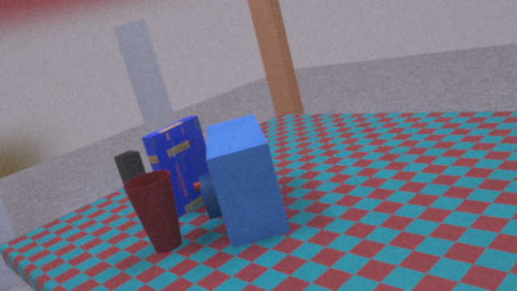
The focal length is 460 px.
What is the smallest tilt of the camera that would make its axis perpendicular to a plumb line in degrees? 15
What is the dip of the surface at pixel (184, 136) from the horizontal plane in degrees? 90
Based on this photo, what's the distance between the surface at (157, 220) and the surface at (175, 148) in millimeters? 116
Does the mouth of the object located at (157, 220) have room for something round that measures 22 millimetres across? Yes
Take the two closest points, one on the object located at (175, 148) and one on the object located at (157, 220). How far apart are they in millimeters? 42
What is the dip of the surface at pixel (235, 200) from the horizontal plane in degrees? 90
